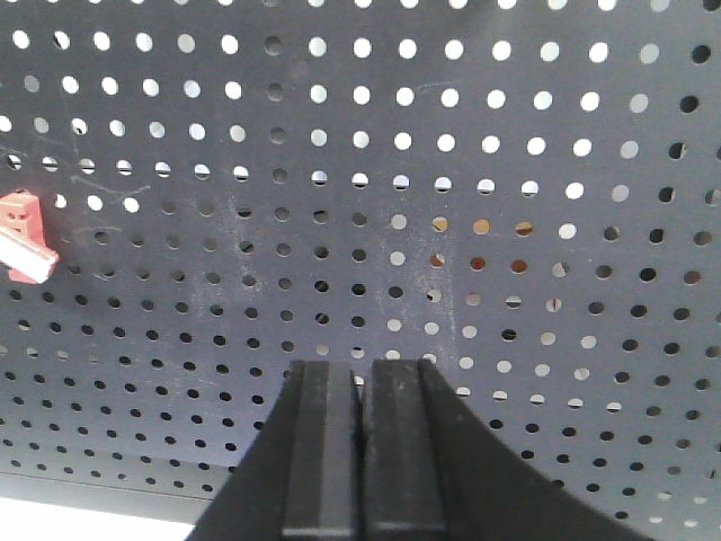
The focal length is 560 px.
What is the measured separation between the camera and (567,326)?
231mm

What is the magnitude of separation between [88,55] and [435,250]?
0.500 feet

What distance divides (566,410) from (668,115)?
0.129 meters

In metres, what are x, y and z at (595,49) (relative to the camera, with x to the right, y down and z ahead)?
(0.079, -0.069, 0.189)

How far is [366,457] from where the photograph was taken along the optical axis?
3.28 inches

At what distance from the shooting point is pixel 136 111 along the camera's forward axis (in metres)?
0.219

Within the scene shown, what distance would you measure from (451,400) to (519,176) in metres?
0.134

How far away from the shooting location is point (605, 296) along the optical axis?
22.3cm

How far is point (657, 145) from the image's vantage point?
0.199 meters

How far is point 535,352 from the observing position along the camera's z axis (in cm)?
23.7

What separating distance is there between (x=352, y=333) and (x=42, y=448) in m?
0.192

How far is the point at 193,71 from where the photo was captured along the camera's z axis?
0.688ft

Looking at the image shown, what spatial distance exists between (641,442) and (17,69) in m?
0.304

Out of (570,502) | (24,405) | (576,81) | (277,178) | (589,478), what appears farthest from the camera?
(24,405)

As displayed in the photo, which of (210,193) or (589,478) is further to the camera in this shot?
(589,478)

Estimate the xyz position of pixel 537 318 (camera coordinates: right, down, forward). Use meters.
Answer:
(0.073, 0.027, 0.231)

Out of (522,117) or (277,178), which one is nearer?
(522,117)

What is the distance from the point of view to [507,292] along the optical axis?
0.228 meters

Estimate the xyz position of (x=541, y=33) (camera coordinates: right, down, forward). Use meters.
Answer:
(0.061, -0.074, 0.189)

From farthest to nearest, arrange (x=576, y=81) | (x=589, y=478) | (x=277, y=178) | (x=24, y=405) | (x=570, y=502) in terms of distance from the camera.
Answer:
(x=24, y=405) > (x=589, y=478) > (x=277, y=178) > (x=576, y=81) > (x=570, y=502)

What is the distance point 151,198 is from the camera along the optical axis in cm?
23.3

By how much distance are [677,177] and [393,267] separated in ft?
0.358

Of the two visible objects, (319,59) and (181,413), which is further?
(181,413)
